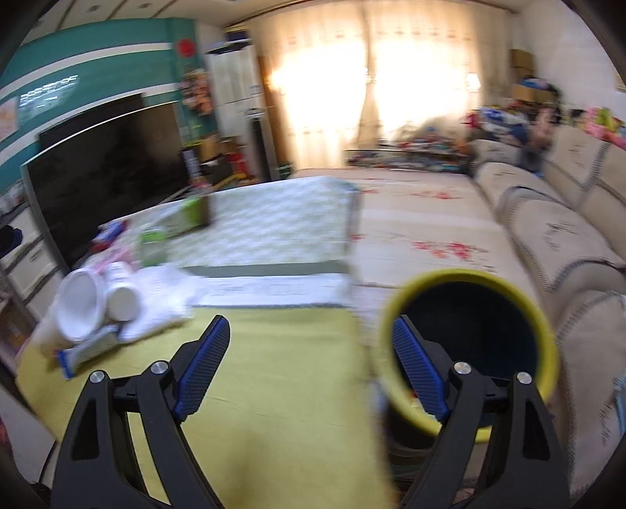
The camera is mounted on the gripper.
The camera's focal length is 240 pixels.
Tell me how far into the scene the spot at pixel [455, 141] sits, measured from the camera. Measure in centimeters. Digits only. 206.5
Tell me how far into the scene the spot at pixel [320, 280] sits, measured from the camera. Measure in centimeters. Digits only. 26.0
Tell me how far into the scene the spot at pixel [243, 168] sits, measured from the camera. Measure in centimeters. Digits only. 235.1
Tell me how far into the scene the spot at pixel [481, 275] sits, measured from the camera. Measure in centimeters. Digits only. 27.6
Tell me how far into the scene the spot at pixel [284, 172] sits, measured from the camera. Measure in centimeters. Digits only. 266.7
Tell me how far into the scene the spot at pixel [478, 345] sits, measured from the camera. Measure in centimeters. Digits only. 29.5
